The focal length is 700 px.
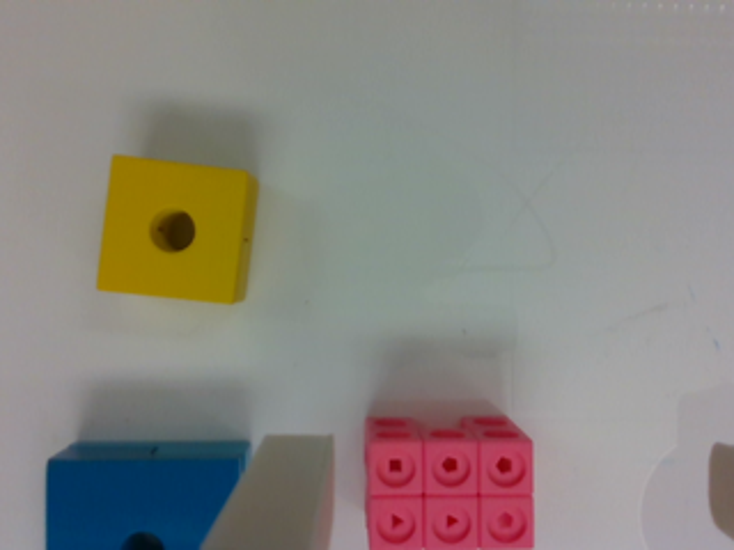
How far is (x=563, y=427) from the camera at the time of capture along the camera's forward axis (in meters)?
0.28

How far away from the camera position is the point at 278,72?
0.918 feet

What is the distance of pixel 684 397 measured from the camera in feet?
0.93

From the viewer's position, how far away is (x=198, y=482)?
25.1cm

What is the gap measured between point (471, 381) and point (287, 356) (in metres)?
0.07

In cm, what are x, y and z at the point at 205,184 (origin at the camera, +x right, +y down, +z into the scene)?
(-5.8, -3.2, 25.2)

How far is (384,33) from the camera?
0.922ft

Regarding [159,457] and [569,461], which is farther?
[569,461]

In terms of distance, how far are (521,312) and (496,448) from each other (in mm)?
61

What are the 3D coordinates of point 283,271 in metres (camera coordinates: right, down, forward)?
(-0.034, -0.001, 0.279)

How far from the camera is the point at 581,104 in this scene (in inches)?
11.13

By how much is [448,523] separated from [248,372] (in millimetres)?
95

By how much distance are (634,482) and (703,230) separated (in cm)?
10.4

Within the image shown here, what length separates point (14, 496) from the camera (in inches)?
10.86

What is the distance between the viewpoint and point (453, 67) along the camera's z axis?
0.923ft

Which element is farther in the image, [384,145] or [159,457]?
[384,145]

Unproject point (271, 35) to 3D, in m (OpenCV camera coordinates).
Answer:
(-0.038, -0.094, 0.280)

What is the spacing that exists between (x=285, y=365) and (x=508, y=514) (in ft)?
0.33

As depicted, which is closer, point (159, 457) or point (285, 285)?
point (159, 457)

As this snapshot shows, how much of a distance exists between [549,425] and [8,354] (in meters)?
0.21

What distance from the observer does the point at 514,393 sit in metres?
0.28
